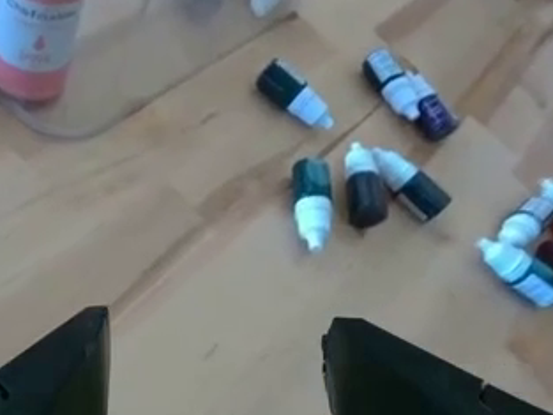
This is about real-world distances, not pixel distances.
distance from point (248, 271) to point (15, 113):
12.9 centimetres
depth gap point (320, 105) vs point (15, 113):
7.5 centimetres
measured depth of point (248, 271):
26.2 centimetres
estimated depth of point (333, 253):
29.1 centimetres
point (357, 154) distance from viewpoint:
31.6 centimetres
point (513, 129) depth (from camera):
42.4 centimetres
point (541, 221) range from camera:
35.1 centimetres
